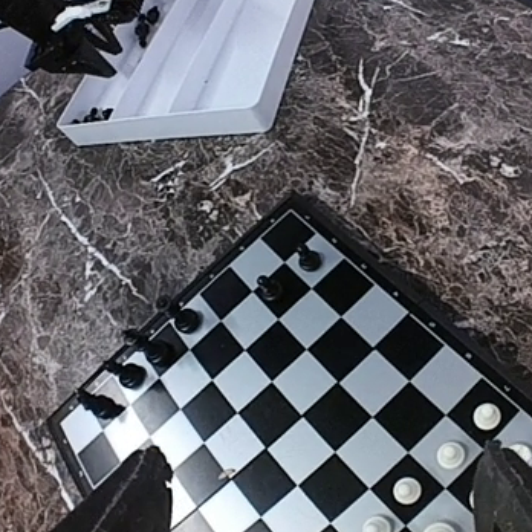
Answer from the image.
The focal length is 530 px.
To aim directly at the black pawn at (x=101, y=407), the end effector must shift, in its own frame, down.
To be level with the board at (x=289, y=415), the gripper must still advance 6.7 inches.
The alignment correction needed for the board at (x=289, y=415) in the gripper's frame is 0.8 inches to the left and 6.5 inches down.
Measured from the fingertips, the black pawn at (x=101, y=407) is 12.3 inches away.
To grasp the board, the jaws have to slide left.
